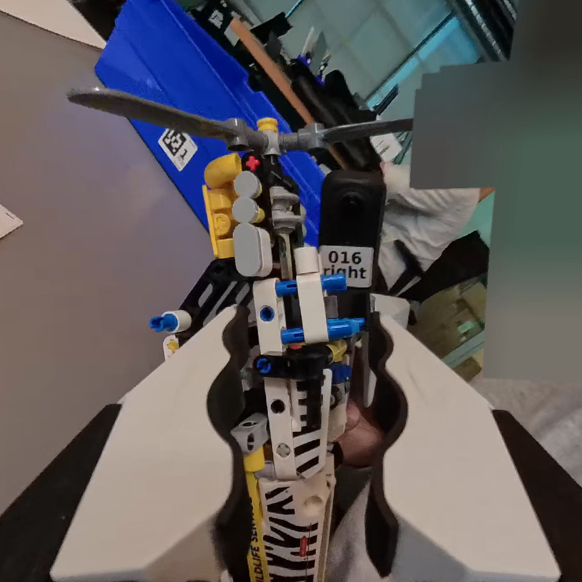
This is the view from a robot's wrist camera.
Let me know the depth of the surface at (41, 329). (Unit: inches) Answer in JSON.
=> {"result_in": 9}
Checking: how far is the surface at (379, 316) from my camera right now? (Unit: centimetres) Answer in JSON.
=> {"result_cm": 13}
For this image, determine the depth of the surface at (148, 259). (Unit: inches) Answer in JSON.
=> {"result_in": 13}
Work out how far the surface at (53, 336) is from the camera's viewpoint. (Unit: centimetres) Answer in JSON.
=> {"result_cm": 22}
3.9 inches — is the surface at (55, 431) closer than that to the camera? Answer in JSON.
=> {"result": false}
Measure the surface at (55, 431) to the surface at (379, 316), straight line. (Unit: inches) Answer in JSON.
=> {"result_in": 6}
